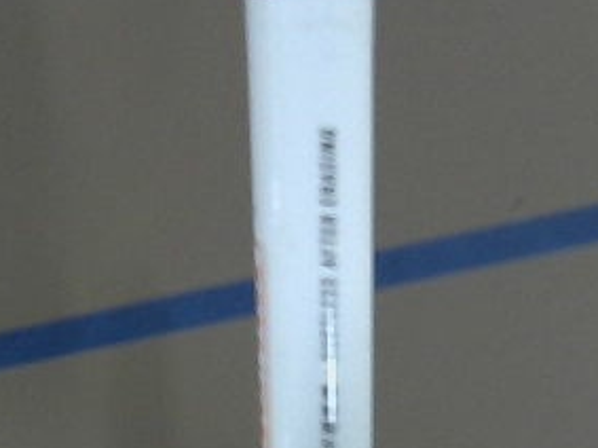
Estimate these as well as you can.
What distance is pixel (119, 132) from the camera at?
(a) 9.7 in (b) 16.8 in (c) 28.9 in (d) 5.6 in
a
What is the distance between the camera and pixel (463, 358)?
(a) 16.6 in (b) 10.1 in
b
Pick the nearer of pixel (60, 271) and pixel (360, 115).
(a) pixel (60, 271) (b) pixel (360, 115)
b
